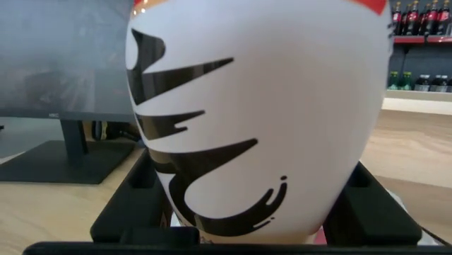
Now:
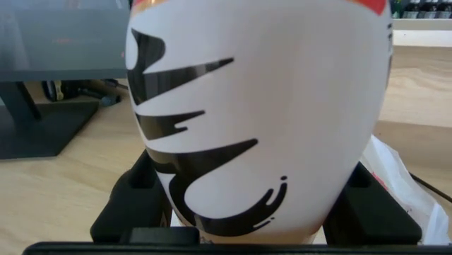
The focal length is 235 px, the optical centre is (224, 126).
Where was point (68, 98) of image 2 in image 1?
[110, 138]
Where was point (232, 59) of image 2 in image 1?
moved
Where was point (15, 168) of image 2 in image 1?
[65, 190]
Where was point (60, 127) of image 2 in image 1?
[103, 161]
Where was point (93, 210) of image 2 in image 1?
hidden
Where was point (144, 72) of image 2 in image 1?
on the gripper
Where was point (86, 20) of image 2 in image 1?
hidden
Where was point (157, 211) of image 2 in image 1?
on the gripper
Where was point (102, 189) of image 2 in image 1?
hidden
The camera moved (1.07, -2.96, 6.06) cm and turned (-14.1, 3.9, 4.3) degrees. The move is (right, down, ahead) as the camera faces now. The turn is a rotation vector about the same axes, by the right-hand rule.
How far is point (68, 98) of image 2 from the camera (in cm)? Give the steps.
Same point in image 1: (110, 138)
Lens distortion: small
Corrected for the turn = (110, 138) rotated by (14.1, -3.9, -4.3) degrees = (87, 89)
Parallax in x = 87 - 68 = 19 px
Pixels from centre = 87 - 224 = -137 px
Depth = (focal length * move right - pixels from centre * move ahead) / parallax = (235 * 1.07 - (-137) * 6.06) / 19 = (251.45 - (-830.22)) / 19 = 1081.67 / 19 = 56.9 cm
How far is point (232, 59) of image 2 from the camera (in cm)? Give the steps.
Same point in image 1: it moved, so can't triangulate
Depth by eye ~ 5.1 cm
